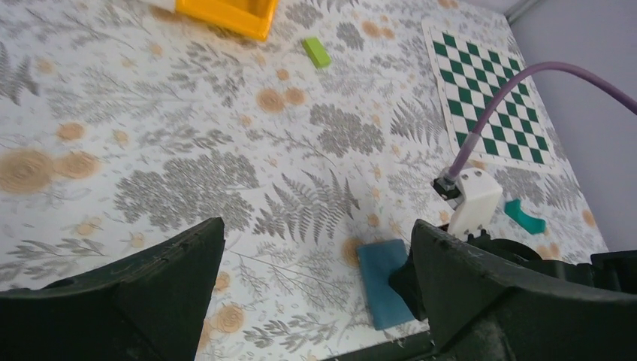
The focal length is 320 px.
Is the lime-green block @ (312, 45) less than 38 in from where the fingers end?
yes
